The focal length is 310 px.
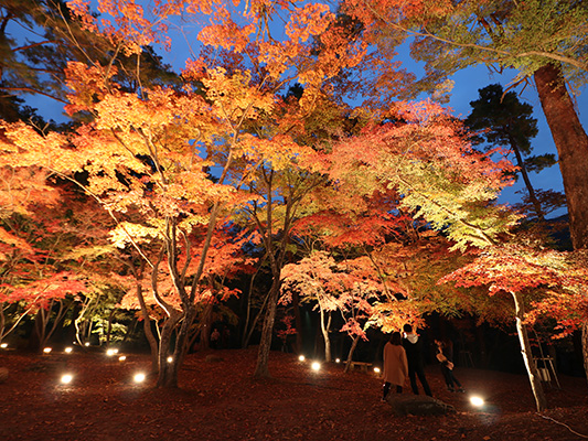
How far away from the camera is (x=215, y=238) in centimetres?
1242

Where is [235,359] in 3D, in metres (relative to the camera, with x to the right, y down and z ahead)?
(-2.67, 6.39, 14.13)

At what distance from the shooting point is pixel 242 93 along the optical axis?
749cm

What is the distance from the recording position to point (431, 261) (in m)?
9.38

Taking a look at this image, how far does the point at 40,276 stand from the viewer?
11.9 metres

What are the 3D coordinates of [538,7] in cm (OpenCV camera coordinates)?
(444, -387, 556)

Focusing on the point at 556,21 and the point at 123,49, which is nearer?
the point at 556,21

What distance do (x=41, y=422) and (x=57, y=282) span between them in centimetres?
733

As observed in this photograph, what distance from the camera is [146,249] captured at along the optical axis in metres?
13.6

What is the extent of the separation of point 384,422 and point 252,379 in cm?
489

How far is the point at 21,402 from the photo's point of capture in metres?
6.46

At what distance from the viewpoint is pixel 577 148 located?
6.73 meters

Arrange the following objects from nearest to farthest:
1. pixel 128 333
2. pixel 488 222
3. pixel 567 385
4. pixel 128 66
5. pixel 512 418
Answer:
pixel 512 418, pixel 488 222, pixel 128 66, pixel 567 385, pixel 128 333

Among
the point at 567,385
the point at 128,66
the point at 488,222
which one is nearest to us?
the point at 488,222

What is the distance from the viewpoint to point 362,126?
1088 cm

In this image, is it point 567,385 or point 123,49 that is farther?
point 567,385

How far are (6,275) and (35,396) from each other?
8191 millimetres

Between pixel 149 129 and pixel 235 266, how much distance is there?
8.25 m

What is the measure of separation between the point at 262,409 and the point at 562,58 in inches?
345

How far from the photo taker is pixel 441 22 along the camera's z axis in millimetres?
7327

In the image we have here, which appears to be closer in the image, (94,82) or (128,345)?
(94,82)

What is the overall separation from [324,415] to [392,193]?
336 inches

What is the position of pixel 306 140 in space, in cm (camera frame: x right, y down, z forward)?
(42, -276, 1062)
